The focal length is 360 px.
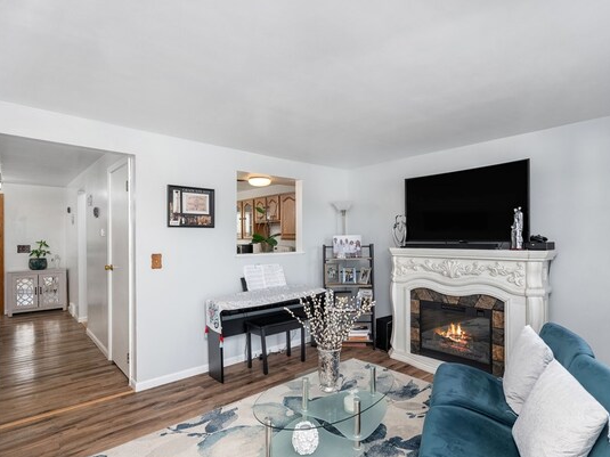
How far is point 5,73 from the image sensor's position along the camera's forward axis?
2.28 meters

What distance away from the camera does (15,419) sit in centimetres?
290

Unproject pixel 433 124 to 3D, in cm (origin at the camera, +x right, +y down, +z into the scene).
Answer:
(116, -93, 317)

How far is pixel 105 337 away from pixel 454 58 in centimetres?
461

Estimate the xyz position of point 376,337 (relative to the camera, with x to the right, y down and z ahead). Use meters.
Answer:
(0.90, 1.37, 4.41)

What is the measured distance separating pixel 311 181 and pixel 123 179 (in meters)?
2.27

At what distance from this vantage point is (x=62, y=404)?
3147 millimetres

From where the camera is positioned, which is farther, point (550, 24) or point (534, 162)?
point (534, 162)

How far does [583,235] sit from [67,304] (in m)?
8.12

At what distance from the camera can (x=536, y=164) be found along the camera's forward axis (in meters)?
3.35

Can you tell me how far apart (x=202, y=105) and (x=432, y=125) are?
198 cm

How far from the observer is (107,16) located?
5.47 ft

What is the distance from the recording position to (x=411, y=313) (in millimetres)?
3993

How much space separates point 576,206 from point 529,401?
2.29m

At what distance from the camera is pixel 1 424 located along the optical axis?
283cm

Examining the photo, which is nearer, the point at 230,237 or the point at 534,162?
the point at 534,162

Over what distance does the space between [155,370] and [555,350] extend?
10.9 ft

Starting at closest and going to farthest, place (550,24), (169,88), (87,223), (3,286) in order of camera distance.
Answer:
(550,24) < (169,88) < (87,223) < (3,286)

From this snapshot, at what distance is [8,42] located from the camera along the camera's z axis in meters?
1.92

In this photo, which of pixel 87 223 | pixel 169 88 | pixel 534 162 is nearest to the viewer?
pixel 169 88

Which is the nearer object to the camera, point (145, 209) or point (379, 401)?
point (379, 401)

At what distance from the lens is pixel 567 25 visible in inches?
65.1

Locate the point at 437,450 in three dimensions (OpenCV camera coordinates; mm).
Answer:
(594, 996, 1559)
